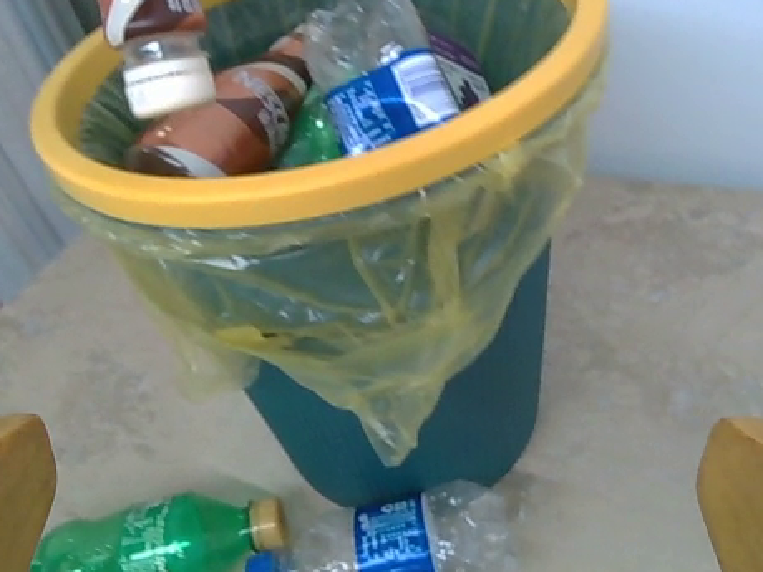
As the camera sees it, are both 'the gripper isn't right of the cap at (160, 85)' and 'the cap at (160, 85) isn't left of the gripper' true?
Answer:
no
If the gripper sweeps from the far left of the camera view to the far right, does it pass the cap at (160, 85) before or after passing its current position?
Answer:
before
